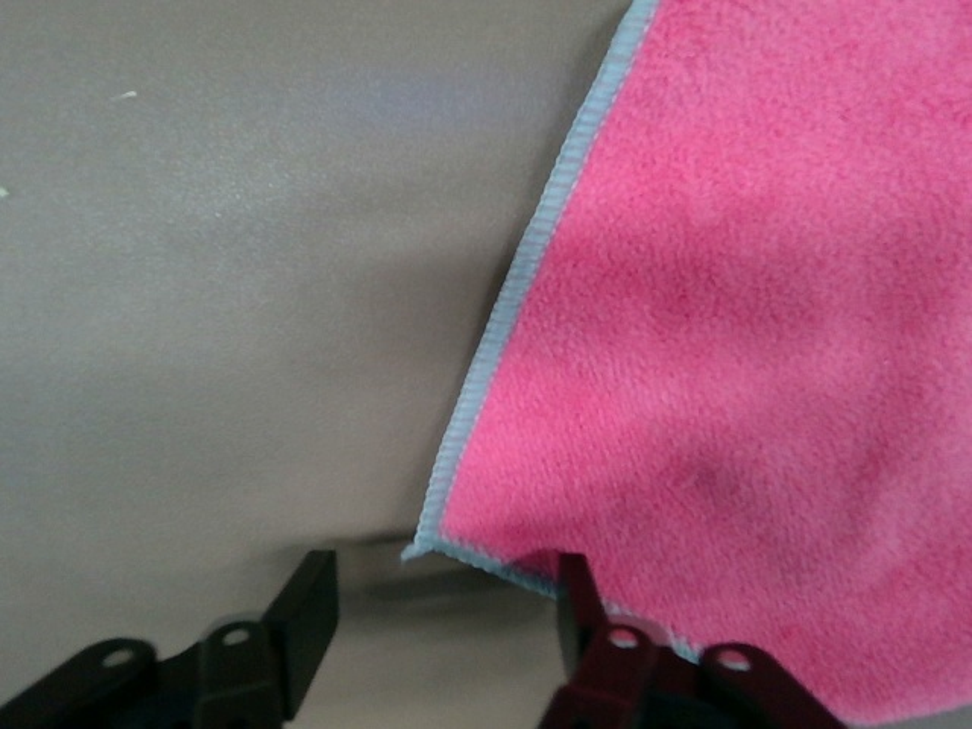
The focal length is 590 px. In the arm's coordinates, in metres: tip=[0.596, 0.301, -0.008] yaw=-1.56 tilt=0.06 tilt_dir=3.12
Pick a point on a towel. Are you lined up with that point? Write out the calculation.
Towel: at (717, 395)
Going straight down, the gripper lands at: (451, 580)
Error right in the image ≈ 0.069 m
Error up in the image ≈ 0.053 m
Image right, in the arm's axes = (cos(yaw), sin(yaw)) = (cos(-1.56), sin(-1.56)) = (0.011, -1.000)
Image up, in the arm's axes = (-sin(yaw), cos(yaw)) = (1.000, 0.011)
Move = error right × image right + error up × image up = 0.069 × (0.011, -1.000) + 0.053 × (1.000, 0.011) = (0.054, -0.068) m
Target = tip + move = (0.596, 0.301) + (0.054, -0.068) = (0.650, 0.233) m
Length of the move = √(0.054² + (-0.068)²) = 0.087 m
Lined up (within 0.02 m)? 0.087 ≥ 0.02, so no
